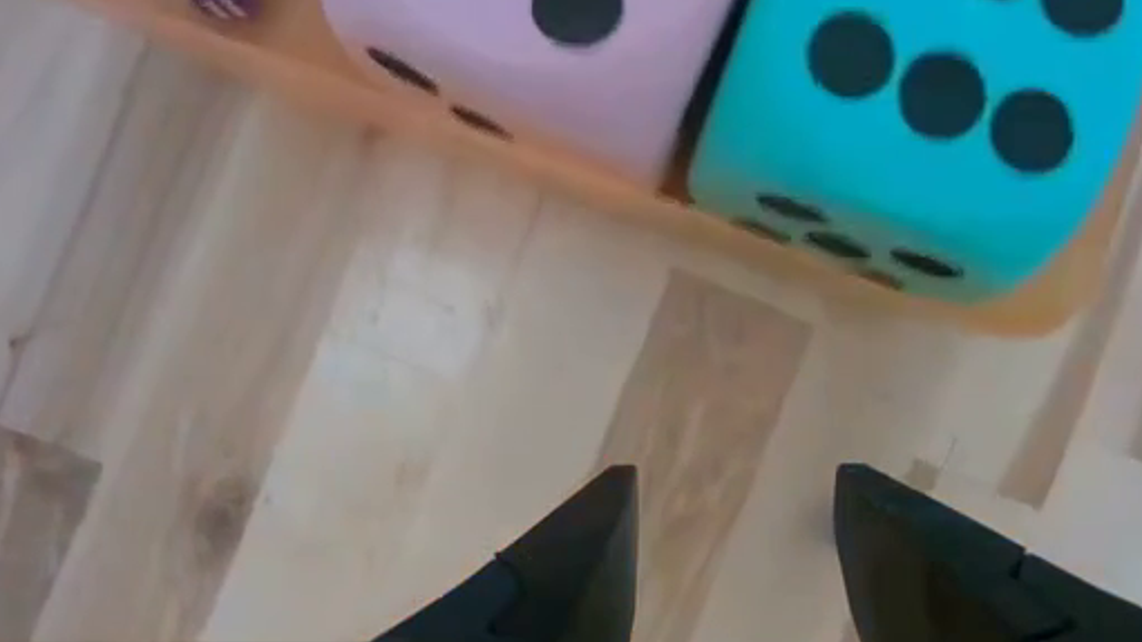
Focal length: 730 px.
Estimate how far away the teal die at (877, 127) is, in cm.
14.4
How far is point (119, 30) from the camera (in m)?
0.21
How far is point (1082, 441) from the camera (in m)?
0.22
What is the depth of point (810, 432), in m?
0.22
